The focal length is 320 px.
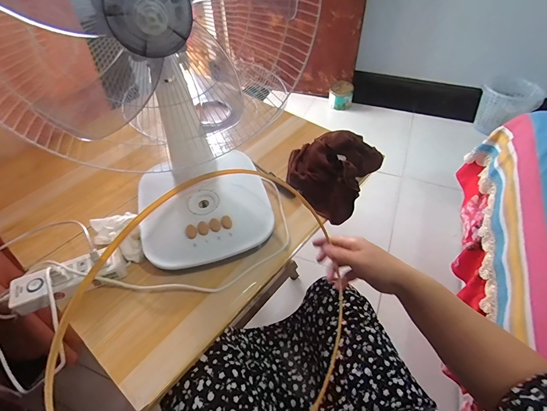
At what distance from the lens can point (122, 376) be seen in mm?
451

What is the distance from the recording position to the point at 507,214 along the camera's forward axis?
34.34 inches

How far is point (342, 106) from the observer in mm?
1959

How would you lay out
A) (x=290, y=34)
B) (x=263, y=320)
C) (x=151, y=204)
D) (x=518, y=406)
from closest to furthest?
(x=518, y=406), (x=290, y=34), (x=151, y=204), (x=263, y=320)

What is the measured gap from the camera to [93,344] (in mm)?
485

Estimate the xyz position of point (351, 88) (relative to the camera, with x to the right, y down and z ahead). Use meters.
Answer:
(0.473, -0.705, 1.934)

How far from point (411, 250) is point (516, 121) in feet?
1.905

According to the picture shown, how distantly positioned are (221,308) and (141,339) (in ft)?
0.415

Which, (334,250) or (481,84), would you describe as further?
(481,84)

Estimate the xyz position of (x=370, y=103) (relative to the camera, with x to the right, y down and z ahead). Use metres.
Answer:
(0.646, -0.683, 2.135)

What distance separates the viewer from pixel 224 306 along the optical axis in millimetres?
517

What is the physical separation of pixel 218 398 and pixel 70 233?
0.424 meters

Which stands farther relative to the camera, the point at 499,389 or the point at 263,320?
the point at 263,320

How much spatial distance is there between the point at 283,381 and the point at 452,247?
0.943 metres

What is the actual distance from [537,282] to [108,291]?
0.871 meters

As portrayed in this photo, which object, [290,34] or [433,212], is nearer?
[290,34]

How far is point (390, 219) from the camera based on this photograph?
1.349m

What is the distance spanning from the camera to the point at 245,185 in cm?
62.4

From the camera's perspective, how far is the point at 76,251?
597mm

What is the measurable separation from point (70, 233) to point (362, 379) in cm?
60.0

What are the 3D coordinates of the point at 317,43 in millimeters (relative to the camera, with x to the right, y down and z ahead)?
(248, -910, 1799)

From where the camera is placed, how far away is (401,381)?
51.4 centimetres

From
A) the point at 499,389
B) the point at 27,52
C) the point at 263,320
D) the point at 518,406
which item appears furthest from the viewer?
the point at 263,320
